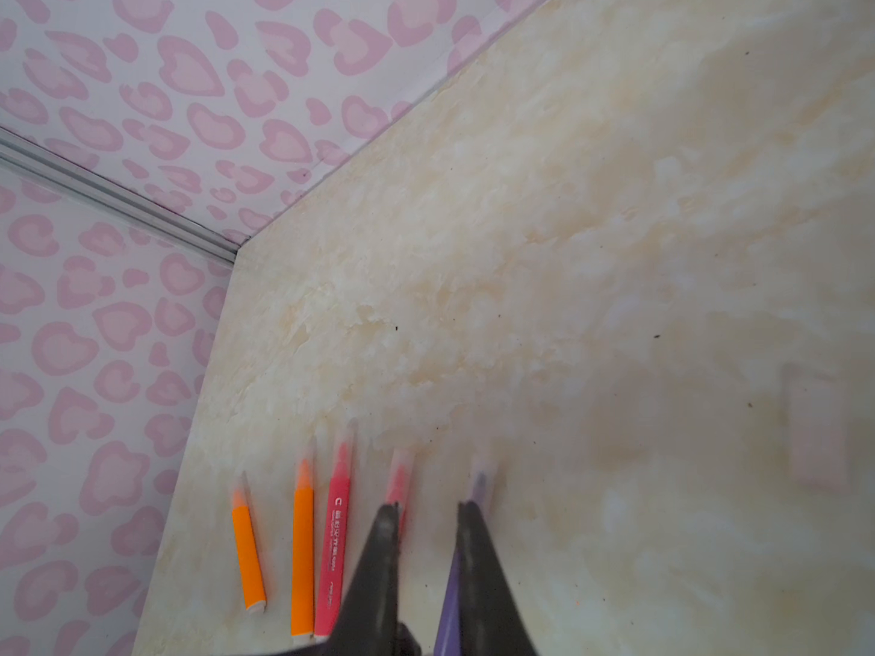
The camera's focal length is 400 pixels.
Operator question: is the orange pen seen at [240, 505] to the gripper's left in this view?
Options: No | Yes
Yes

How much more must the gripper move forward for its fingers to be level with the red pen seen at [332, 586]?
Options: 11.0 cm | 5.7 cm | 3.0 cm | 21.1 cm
11.0 cm

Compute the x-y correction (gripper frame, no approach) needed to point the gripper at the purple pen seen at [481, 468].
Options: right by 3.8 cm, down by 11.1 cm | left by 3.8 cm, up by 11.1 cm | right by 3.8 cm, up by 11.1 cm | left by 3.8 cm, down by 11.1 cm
right by 3.8 cm, down by 11.1 cm

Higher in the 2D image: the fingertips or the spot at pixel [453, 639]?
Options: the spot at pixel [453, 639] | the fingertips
the fingertips

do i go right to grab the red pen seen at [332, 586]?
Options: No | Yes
No

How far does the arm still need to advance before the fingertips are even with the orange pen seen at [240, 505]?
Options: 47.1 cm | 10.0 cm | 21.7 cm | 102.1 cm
21.7 cm

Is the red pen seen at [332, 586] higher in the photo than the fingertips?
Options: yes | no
no

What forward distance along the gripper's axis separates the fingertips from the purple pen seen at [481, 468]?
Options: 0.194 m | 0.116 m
0.116 m

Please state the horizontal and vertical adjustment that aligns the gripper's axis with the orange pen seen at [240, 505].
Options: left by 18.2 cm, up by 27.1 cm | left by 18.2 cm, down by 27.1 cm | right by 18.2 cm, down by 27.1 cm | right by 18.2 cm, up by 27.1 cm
left by 18.2 cm, down by 27.1 cm

